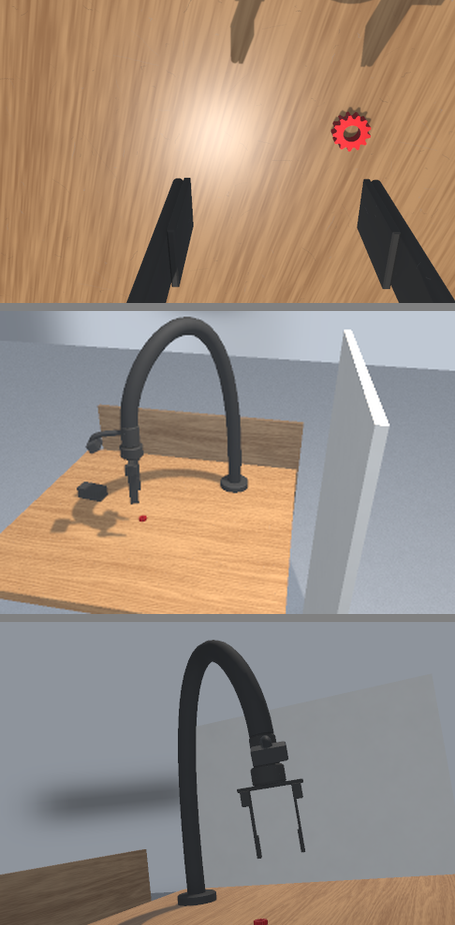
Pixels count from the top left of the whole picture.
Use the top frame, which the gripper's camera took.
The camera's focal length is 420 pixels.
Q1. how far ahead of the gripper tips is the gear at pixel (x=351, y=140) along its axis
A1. Approximately 102 mm.

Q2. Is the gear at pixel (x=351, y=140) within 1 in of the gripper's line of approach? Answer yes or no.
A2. no

